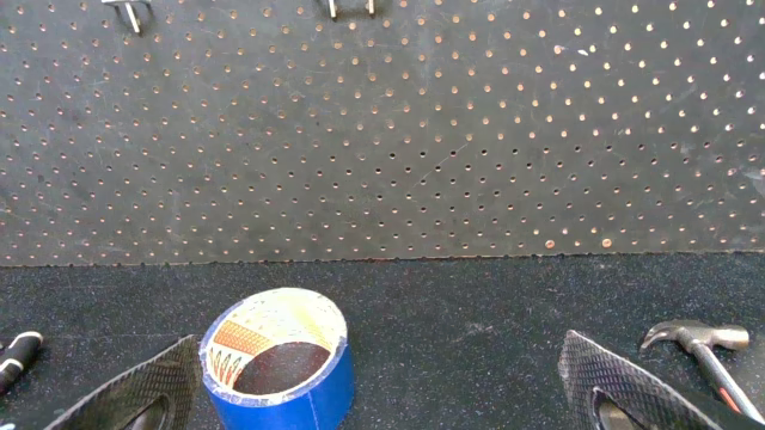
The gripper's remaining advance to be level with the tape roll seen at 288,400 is 6.2 cm.
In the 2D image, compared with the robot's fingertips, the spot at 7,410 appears lower.
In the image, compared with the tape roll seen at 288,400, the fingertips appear higher.
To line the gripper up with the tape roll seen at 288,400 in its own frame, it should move 5.0 cm left and 10.9 cm down.
